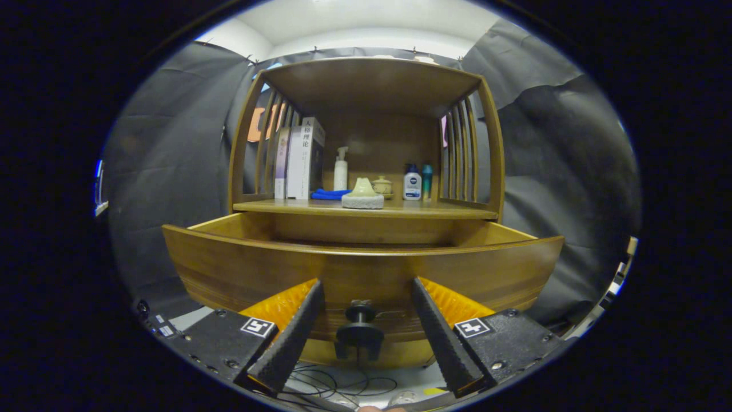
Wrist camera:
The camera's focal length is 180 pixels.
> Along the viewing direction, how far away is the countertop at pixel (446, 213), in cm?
about 29.8 centimeters
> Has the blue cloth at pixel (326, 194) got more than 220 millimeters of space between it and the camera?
yes
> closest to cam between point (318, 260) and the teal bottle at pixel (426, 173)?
point (318, 260)
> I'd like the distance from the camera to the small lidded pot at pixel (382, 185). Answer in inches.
about 22.4 inches
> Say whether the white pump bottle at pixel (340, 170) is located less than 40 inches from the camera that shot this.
yes
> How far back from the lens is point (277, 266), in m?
about 0.139 meters
